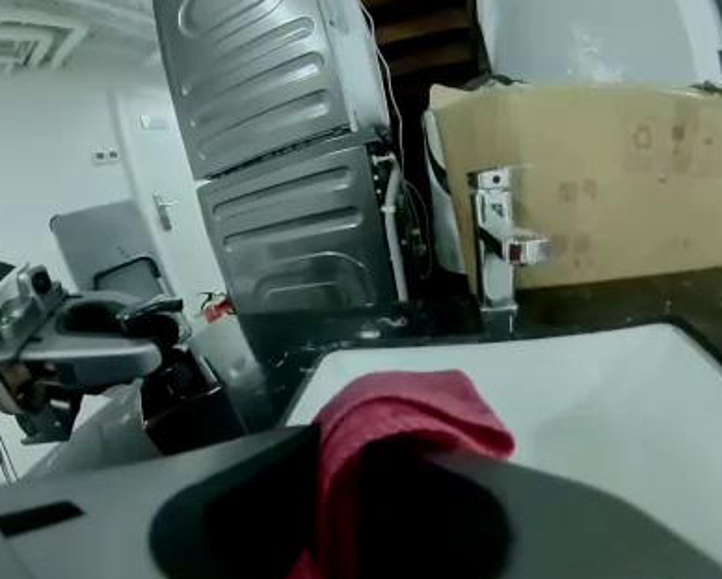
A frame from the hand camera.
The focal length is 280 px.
Which of the cloth and the spot at pixel <525, 226> is at the greater distance from the camera? Write "n/a" for anything that's not in the picture.
spot at pixel <525, 226>

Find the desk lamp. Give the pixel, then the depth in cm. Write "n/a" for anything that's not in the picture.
n/a

